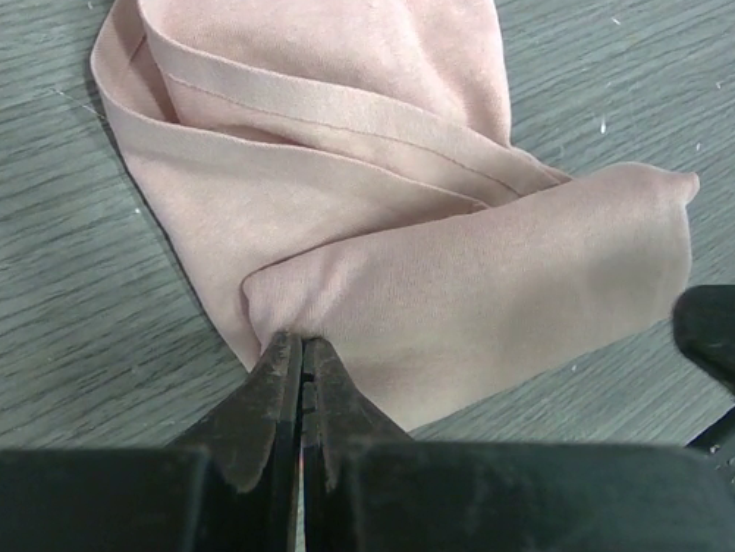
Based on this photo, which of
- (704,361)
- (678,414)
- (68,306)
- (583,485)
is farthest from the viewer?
(678,414)

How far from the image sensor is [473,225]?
0.459 feet

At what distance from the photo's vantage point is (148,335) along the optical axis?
0.458 feet

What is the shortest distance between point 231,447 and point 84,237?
0.072 m

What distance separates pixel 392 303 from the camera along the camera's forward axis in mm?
140

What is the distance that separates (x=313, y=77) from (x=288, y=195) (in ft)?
0.089

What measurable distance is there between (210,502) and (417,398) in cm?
11.6

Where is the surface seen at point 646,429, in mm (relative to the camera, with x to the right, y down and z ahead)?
(100, 55, 238)

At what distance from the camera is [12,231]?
12.3 cm

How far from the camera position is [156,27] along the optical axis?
4.82 inches

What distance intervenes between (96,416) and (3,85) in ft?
0.235

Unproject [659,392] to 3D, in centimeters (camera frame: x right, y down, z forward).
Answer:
(10.5, 4.2, 23.9)

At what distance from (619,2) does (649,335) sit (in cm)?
11.2

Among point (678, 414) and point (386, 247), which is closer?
point (386, 247)

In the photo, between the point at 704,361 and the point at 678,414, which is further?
the point at 678,414

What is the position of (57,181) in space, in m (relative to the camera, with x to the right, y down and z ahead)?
(-0.064, -0.020, 0.126)

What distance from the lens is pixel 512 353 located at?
0.148 metres

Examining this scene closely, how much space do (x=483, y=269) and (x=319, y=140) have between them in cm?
4.5

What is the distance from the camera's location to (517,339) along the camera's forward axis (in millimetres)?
146

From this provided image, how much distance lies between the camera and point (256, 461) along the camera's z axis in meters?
0.075

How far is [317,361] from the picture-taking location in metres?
0.122

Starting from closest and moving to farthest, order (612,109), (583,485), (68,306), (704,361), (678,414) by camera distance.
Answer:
1. (583,485)
2. (704,361)
3. (68,306)
4. (612,109)
5. (678,414)
